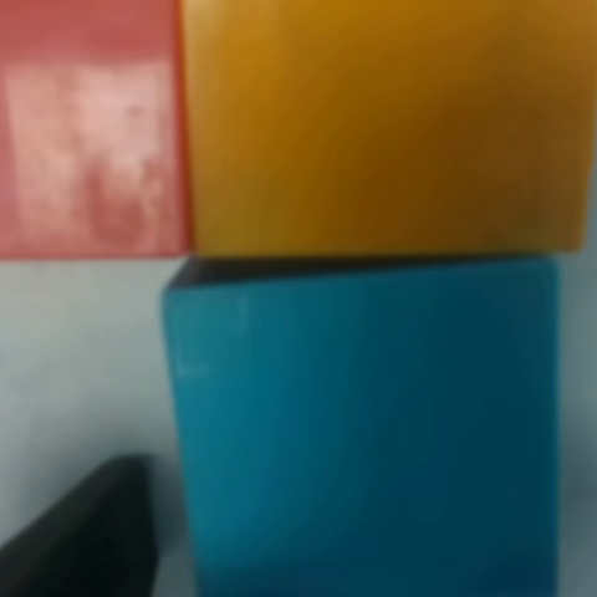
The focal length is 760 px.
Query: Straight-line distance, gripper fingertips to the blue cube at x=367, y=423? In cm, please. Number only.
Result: 3.2
